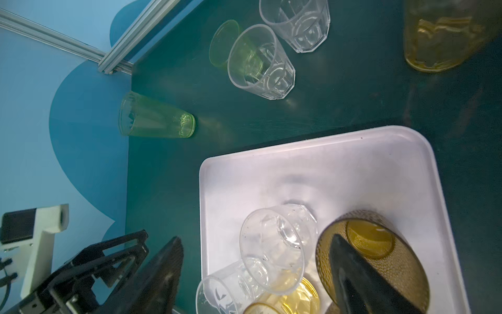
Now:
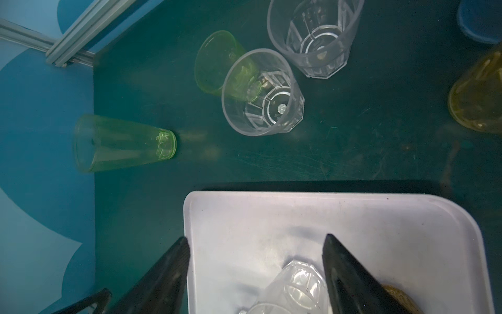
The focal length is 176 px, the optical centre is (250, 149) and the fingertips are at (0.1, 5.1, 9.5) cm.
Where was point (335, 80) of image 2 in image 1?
[318, 52]
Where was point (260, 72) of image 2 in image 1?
[258, 49]
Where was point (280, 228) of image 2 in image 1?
[277, 178]
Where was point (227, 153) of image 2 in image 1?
[235, 124]
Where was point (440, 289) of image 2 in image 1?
[407, 206]
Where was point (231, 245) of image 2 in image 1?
[237, 200]
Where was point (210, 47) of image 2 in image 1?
[221, 36]
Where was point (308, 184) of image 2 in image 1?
[298, 137]
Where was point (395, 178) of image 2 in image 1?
[367, 120]
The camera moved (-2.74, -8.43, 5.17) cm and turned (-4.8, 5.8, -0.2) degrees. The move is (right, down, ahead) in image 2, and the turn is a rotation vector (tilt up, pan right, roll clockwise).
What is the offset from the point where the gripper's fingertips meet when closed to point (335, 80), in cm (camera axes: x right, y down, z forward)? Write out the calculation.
Match in image 1: (318, 52)
Lens distortion: small, but non-square pixels can throw off triangulation
Depth: about 22.4 cm
Right of the camera: about 10.8 cm
Down from the camera: about -8.2 cm
From the fingertips = (right, down, depth) - fingertips = (10.8, -8.2, 22.4) - (0.1, 5.1, 9.5) = (10.7, -13.3, 12.9) cm
If I closed now, would that point be between the fingertips? no
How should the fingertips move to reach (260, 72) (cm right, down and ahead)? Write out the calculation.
Match in image 1: (258, 49)
Lens distortion: small, but non-square pixels can throw off triangulation
Depth: about 20.5 cm
Right of the camera: about 1.1 cm
Down from the camera: about -8.3 cm
From the fingertips = (right, down, depth) - fingertips = (1.1, -8.3, 20.5) - (0.1, 5.1, 9.5) = (1.0, -13.4, 11.0) cm
If I closed now, would that point be between the fingertips? no
